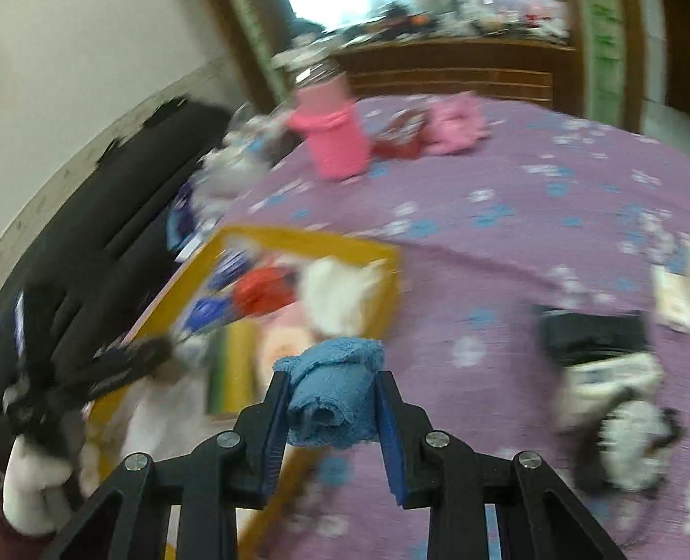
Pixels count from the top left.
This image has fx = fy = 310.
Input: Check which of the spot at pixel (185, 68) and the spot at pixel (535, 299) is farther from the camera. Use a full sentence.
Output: As for the spot at pixel (185, 68) and the spot at pixel (535, 299), the farther away is the spot at pixel (185, 68).
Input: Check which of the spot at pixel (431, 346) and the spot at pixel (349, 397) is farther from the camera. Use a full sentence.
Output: As for the spot at pixel (431, 346) and the spot at pixel (349, 397), the farther away is the spot at pixel (431, 346).
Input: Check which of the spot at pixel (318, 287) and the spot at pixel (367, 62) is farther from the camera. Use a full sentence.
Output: As for the spot at pixel (318, 287) and the spot at pixel (367, 62), the farther away is the spot at pixel (367, 62).
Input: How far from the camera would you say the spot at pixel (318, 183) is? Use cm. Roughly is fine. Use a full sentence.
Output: The depth of the spot at pixel (318, 183) is 44 centimetres.
